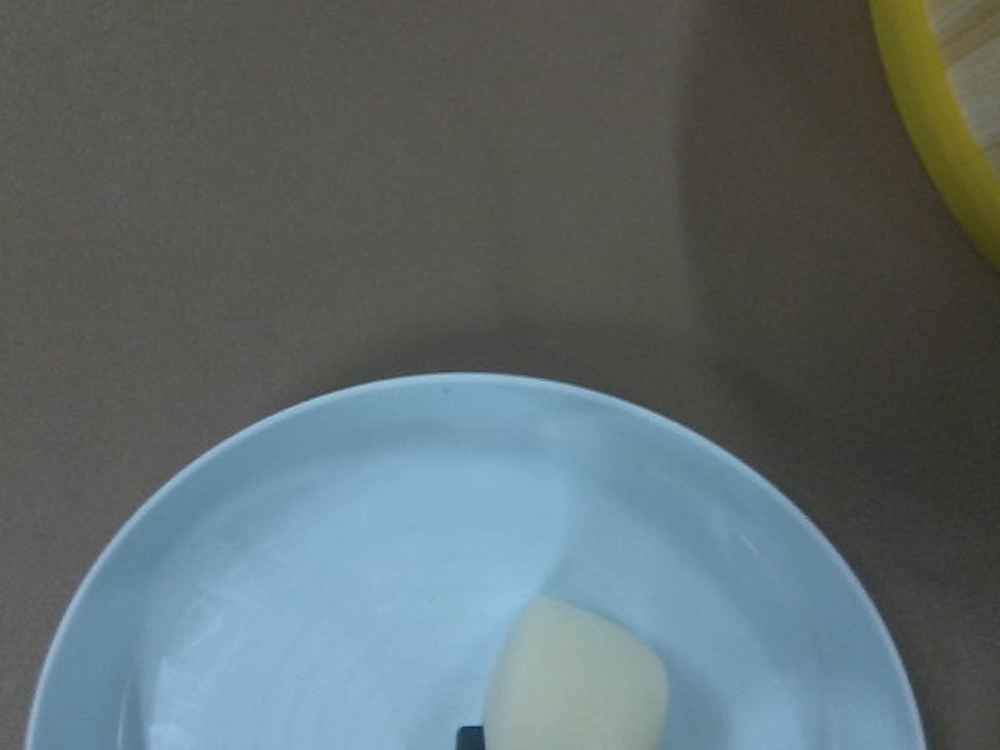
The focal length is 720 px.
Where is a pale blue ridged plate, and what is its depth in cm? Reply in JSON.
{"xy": [317, 589], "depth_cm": 16.4}
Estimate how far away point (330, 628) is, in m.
0.17
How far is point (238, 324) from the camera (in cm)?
16.6
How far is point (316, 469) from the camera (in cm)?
15.9
